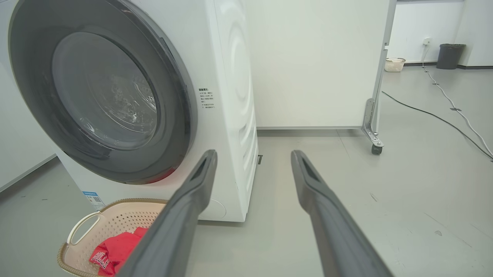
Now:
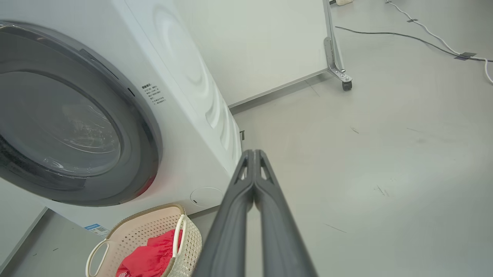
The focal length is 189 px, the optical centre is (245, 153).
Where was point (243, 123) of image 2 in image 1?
[264, 148]
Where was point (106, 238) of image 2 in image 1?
[99, 211]
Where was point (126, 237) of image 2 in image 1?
[117, 217]
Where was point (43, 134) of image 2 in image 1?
[88, 94]
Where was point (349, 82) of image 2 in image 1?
[380, 147]
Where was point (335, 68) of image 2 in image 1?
[369, 129]
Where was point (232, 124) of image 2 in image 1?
[255, 145]
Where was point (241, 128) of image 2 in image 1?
[260, 152]
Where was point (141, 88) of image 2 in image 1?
[197, 90]
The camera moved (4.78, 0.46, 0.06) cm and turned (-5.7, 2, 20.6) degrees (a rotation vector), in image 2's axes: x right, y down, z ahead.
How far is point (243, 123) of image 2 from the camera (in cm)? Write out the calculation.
Match in image 1: (264, 148)
Lens distortion: small
With the camera's turn undone = (264, 148) rotated by (5.7, -2, -20.6) degrees = (251, 124)
Disparity in x = 251 − 243 = 8 px, too small to triangulate
Estimated depth ≈ 109.5 cm
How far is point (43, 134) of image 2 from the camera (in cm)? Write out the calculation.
Match in image 1: (88, 94)
Lens distortion: too large to triangulate
Estimated depth ≈ 47.4 cm
